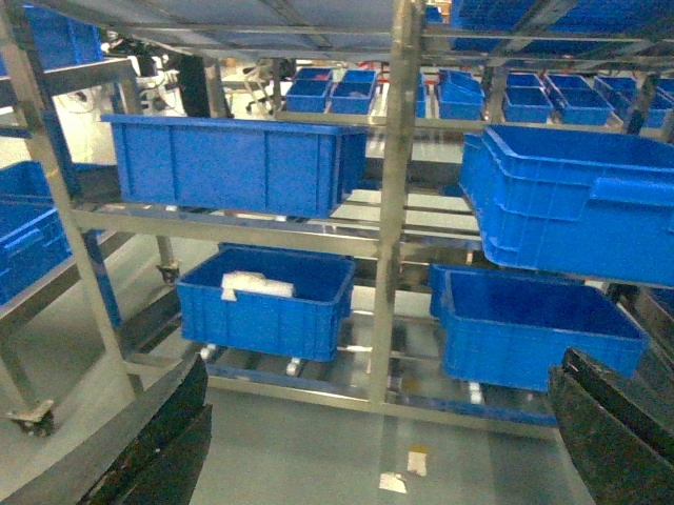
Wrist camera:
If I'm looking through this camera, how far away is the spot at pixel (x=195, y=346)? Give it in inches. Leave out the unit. 55.2
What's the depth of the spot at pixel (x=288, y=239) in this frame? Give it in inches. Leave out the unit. 30.6
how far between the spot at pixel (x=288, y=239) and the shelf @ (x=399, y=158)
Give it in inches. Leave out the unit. 9.7
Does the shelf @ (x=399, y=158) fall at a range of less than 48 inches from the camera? Yes
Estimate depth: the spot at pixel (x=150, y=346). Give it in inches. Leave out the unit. 45.5
